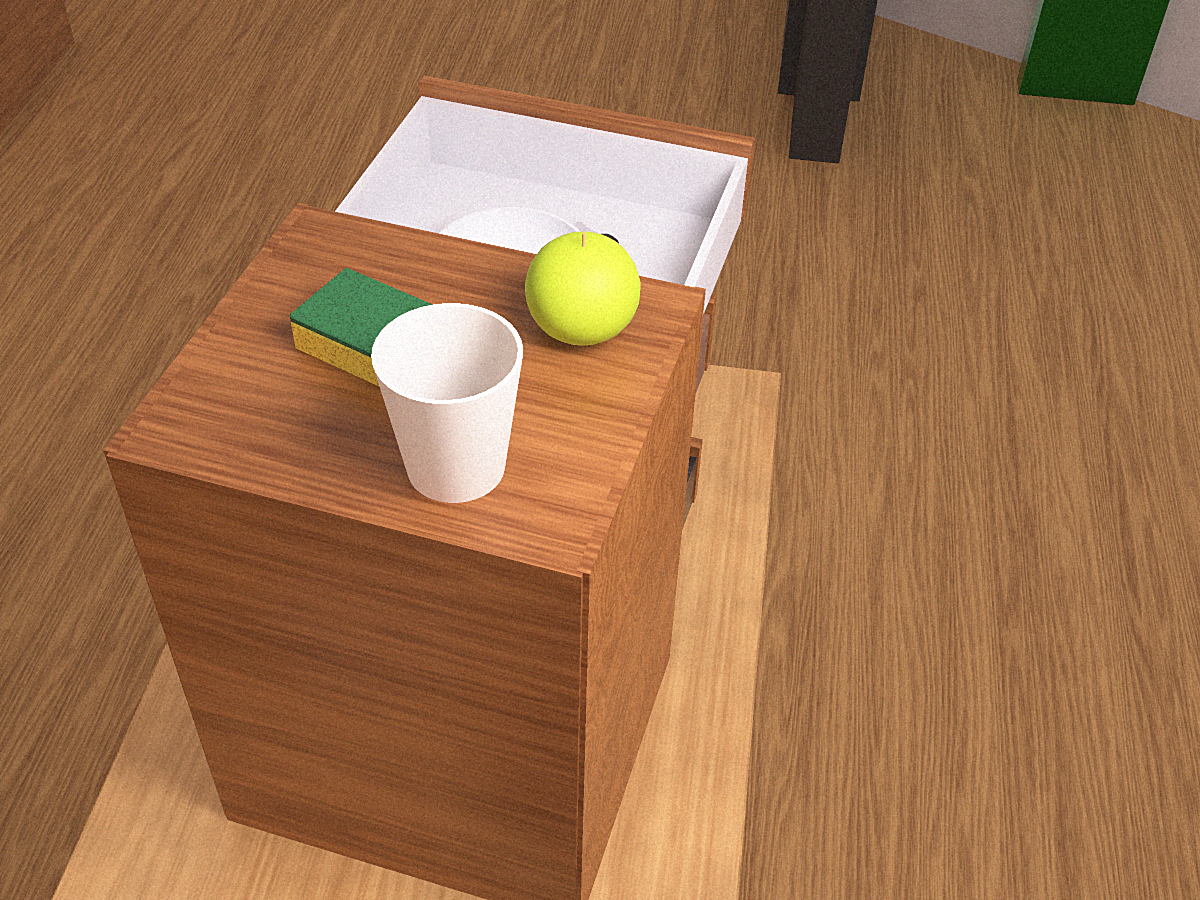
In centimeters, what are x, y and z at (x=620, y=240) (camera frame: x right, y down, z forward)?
(1.8, -18.1, 120.3)

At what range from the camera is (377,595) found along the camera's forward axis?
90.8 centimetres

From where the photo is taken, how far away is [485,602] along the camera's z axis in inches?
34.51

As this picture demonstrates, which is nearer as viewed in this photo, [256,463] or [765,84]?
[256,463]

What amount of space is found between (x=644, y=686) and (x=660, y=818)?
122mm

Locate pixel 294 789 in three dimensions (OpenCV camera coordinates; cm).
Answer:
(-25.0, 27.8, 113.8)

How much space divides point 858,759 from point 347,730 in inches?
50.41

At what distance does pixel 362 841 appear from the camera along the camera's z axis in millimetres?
1167

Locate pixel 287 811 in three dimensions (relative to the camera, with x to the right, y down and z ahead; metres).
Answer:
(-0.263, 0.304, 1.171)

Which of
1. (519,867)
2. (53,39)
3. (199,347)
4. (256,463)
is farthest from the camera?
(53,39)

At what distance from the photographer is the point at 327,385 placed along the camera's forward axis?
0.941 meters

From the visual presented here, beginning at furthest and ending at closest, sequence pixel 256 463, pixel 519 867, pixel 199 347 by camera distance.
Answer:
pixel 519 867
pixel 199 347
pixel 256 463

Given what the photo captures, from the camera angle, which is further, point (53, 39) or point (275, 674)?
point (53, 39)

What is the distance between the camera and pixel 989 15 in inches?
141.53

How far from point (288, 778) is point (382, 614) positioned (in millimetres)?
281

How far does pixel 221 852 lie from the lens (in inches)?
47.13

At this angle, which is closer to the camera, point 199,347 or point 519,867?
point 199,347

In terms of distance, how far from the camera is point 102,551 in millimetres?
2405

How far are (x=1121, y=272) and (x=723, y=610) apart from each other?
1.984 metres

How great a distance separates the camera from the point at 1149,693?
7.372 ft

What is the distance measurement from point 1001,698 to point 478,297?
1515mm

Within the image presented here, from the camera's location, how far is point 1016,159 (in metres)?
3.308

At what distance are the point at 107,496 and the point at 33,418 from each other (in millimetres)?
271
